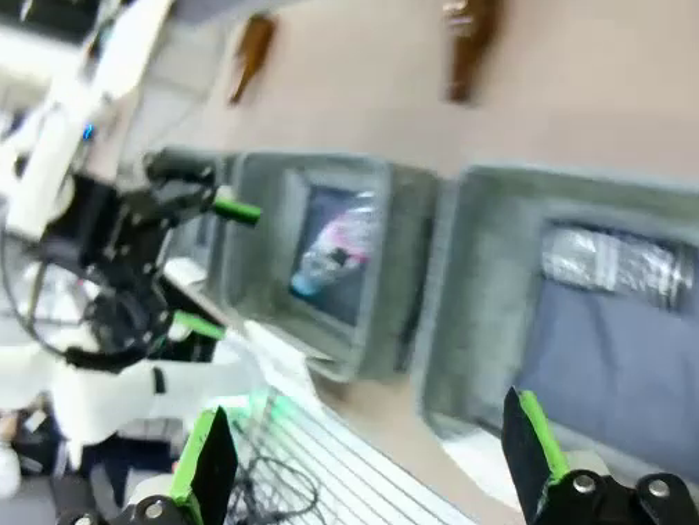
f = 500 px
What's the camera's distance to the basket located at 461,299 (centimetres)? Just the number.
42.1

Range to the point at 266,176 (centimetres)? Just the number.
67.5

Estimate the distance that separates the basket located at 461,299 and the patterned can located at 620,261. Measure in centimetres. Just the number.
13.9

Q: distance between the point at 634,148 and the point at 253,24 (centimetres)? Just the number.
76.0

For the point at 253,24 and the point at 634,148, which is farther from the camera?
point at 253,24

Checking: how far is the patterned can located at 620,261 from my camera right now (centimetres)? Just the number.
36.7

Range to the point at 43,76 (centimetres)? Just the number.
437.2

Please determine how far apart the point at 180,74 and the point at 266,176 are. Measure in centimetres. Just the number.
178.5

